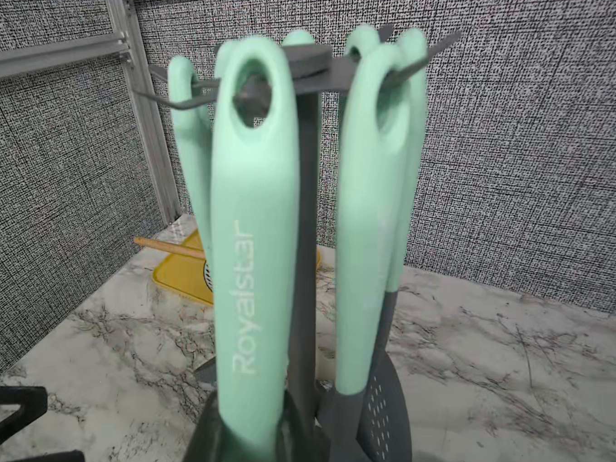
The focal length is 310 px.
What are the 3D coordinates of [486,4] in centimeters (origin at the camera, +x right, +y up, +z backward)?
(22.6, 27.6, -45.8)

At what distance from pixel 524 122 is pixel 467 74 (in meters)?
0.11

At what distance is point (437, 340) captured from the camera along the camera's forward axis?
52.3 centimetres

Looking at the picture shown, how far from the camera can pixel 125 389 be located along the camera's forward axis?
0.41 meters

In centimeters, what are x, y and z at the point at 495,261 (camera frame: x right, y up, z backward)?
(32.8, -5.3, -62.8)

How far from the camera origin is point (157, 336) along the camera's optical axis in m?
0.49

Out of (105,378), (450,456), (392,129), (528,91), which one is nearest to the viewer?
(392,129)

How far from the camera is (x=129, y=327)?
0.50 m

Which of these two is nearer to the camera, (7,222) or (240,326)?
(240,326)

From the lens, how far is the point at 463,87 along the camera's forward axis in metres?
0.51

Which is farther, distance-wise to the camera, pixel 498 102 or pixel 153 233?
pixel 153 233

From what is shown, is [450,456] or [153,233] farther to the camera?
[153,233]

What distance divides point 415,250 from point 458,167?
169 millimetres

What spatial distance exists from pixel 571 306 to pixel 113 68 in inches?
36.78

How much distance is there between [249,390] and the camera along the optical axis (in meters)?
0.07

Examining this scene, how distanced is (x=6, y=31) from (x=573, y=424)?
36.87 inches

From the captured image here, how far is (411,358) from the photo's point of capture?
497mm

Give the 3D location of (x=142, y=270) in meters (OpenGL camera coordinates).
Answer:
(-0.366, -0.082, -0.615)

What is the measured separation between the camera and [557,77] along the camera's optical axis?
1.573 ft

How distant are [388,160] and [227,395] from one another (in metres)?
0.07

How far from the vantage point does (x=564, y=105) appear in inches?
19.41

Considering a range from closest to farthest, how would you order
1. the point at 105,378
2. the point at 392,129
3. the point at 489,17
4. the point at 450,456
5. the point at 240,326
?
the point at 240,326 < the point at 392,129 < the point at 450,456 < the point at 105,378 < the point at 489,17

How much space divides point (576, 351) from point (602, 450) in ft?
0.45
